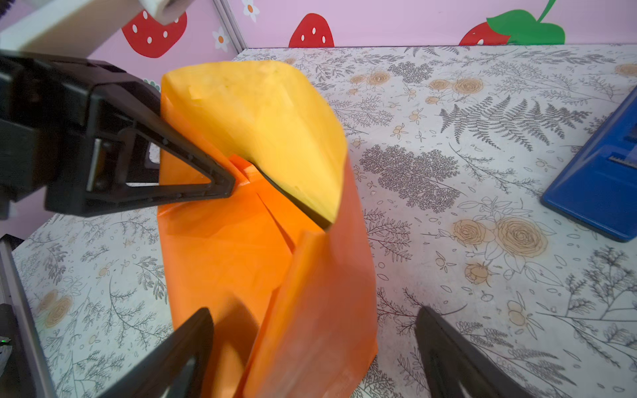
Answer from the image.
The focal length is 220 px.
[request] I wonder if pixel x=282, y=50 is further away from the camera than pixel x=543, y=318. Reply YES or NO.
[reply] YES
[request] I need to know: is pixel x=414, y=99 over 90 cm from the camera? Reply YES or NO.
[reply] NO
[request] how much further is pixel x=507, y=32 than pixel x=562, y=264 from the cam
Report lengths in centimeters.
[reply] 20
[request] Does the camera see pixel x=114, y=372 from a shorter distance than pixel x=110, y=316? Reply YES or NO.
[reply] YES
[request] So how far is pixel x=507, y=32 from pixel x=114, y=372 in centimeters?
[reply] 73
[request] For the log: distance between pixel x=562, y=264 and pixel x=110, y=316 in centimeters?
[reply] 50
